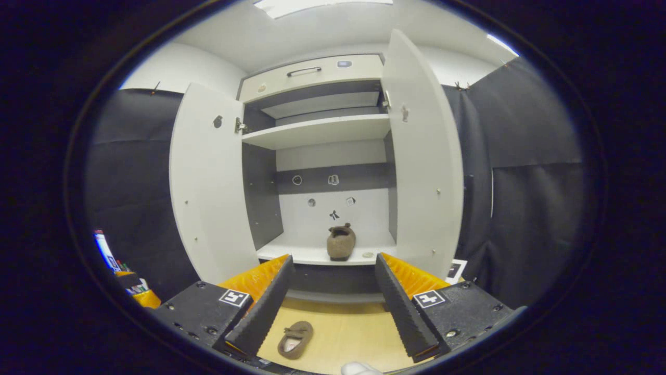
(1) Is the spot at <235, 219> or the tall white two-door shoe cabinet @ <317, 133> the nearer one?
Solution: the spot at <235, 219>
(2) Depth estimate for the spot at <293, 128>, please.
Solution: ~17.5 inches
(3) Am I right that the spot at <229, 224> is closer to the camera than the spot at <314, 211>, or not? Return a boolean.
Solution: true
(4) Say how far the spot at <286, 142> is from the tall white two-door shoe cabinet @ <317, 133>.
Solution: ~6.4 inches
